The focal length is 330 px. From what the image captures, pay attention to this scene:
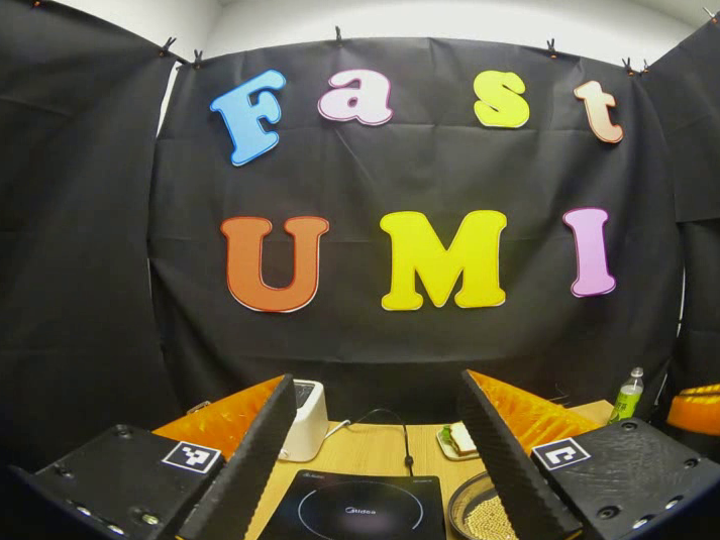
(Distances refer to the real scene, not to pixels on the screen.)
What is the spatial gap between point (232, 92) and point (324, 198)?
588 mm

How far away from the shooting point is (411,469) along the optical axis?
0.578 m

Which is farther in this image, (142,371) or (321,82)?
(321,82)

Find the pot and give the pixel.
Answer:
(472, 514)

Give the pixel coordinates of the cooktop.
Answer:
(356,525)

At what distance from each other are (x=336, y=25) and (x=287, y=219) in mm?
981

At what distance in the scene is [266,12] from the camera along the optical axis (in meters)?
1.035

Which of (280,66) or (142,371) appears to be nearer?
(142,371)

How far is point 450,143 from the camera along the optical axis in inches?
33.75

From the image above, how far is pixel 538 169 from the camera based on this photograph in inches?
32.62

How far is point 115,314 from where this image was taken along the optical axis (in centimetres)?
71.6

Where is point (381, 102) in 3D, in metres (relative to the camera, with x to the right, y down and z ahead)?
(0.060, -0.590, 0.879)

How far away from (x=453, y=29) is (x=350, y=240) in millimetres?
1055

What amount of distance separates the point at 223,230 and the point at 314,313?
1.276ft

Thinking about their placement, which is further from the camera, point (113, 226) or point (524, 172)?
point (524, 172)

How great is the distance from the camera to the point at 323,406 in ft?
2.448

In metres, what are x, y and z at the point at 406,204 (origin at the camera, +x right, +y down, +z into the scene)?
(0.131, -0.210, 0.890)

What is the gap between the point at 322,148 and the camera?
903 millimetres

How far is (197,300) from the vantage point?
88.9cm
